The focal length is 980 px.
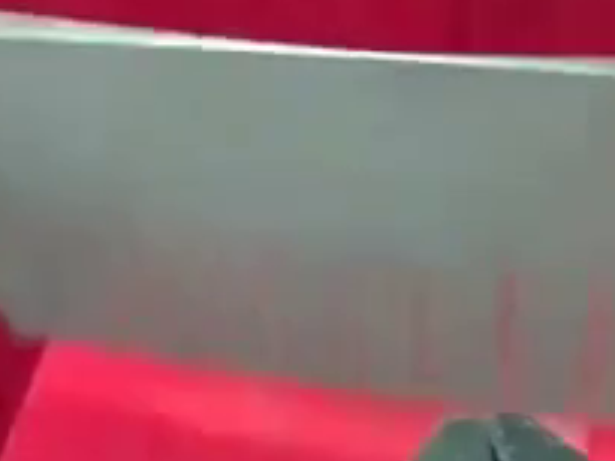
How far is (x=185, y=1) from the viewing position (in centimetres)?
42.6

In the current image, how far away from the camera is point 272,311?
40.4 cm

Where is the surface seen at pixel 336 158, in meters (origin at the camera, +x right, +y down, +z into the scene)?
(0.010, -0.023, 0.319)

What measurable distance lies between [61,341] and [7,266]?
0.058 m

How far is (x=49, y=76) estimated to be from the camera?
1.055ft

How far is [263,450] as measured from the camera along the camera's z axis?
1.425ft

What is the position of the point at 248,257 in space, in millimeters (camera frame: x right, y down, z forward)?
(-21, 11, 377)

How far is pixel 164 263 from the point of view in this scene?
39.5cm

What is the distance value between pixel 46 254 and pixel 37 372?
8.9cm

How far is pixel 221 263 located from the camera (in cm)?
38.5

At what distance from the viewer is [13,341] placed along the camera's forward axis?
1.527 ft

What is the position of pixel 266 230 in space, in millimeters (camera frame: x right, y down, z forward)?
(-14, 0, 359)

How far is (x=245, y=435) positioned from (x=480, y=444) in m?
0.358

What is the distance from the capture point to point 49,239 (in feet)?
1.319

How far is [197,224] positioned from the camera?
36.8cm

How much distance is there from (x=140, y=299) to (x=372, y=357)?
101 millimetres
